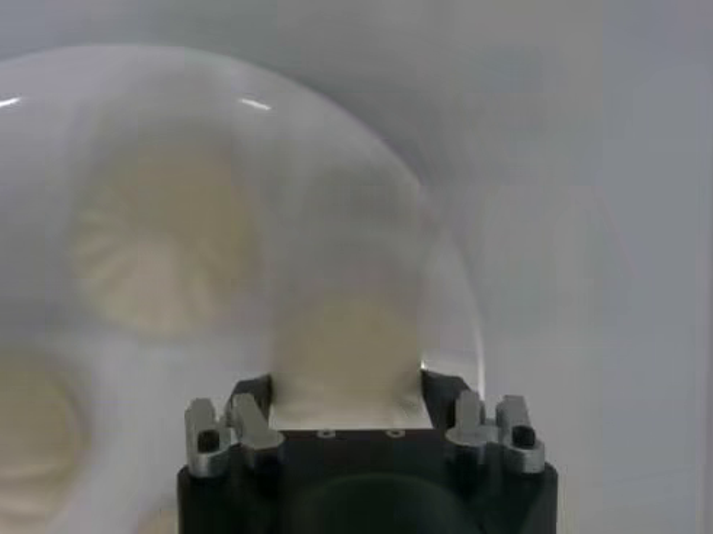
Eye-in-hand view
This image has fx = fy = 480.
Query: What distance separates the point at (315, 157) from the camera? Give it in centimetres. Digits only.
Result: 24
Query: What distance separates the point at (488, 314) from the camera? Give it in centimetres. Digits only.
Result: 29
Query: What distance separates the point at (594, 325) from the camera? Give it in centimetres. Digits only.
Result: 32
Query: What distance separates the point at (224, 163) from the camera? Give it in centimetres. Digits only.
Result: 22
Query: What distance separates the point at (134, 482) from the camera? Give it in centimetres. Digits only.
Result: 22
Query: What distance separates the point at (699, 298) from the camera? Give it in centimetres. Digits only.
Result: 35
